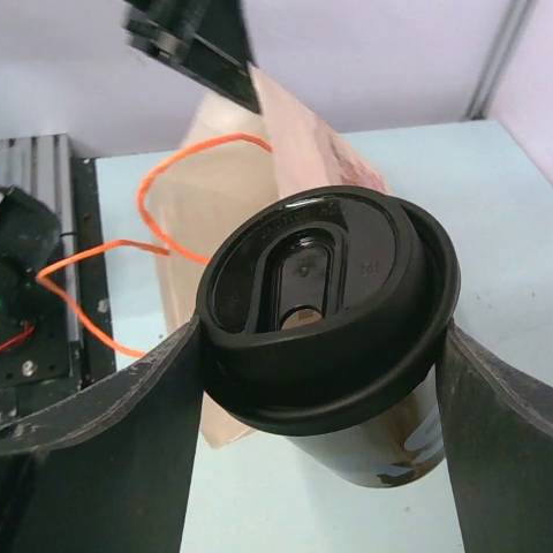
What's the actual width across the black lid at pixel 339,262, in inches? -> 2.8 inches
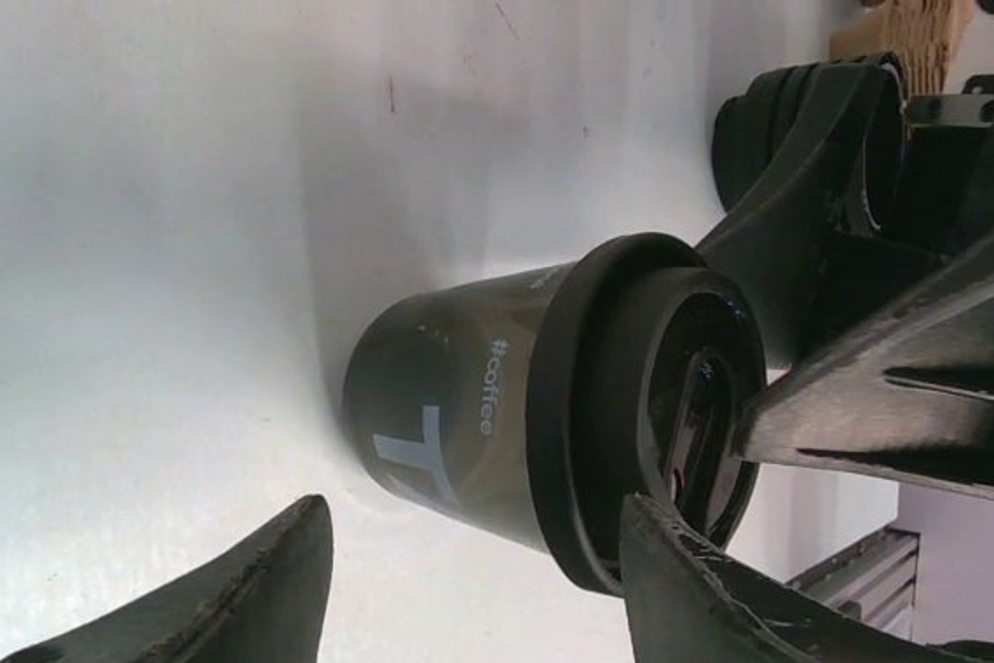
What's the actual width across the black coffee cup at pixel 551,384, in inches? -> 4.1 inches
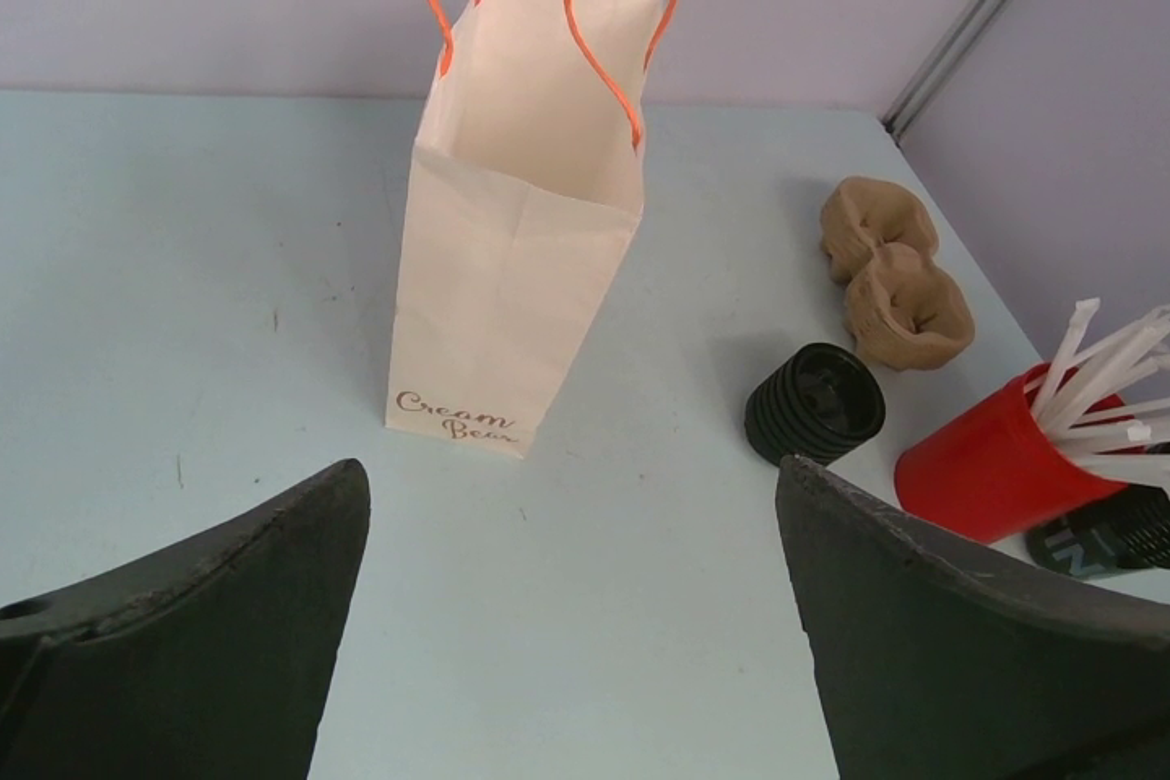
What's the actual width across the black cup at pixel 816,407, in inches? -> 4.4 inches
